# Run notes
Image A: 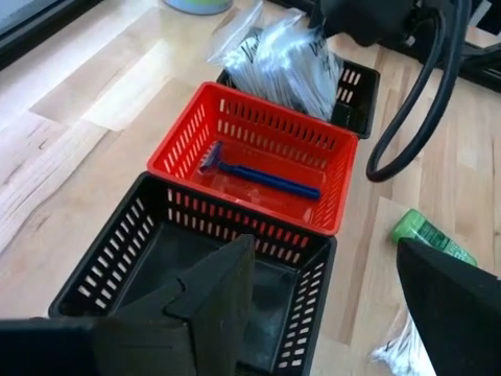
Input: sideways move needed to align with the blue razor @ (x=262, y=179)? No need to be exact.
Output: Left 4 centimeters
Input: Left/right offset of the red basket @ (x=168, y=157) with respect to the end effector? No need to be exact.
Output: Left 11 centimeters
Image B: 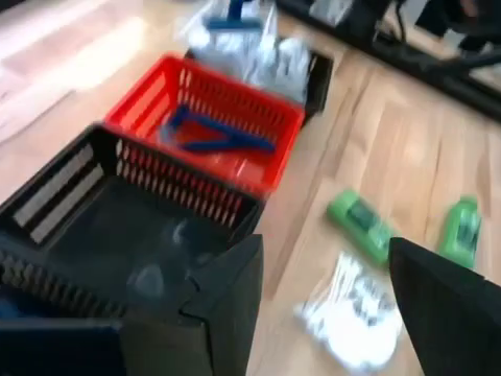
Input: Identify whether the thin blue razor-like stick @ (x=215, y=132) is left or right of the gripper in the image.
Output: Left
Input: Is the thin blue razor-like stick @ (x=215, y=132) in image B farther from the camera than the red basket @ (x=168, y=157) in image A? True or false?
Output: True
